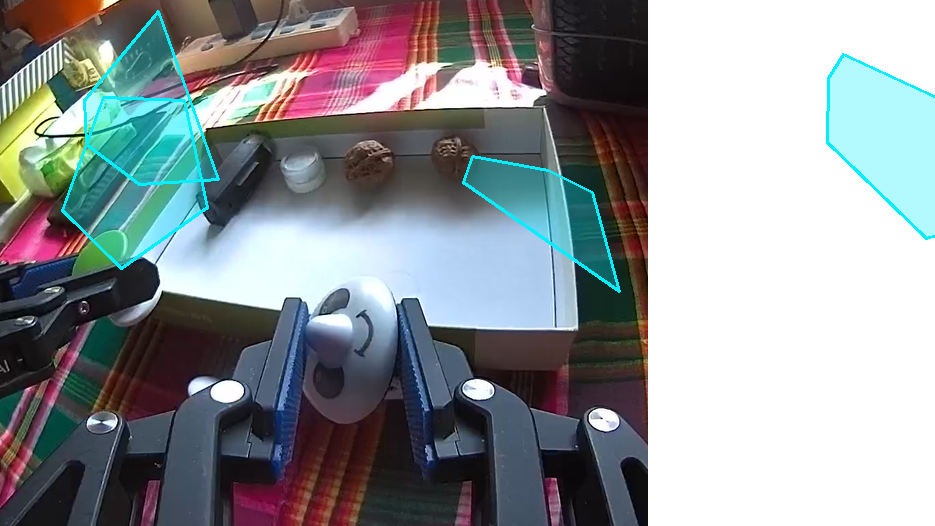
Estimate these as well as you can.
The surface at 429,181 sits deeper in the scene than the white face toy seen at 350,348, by 12.7 cm.
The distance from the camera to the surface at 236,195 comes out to 26.3 cm.
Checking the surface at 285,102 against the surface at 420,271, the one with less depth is the surface at 420,271.
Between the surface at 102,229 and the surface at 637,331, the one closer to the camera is the surface at 637,331.
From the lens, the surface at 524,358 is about 14.7 cm away.
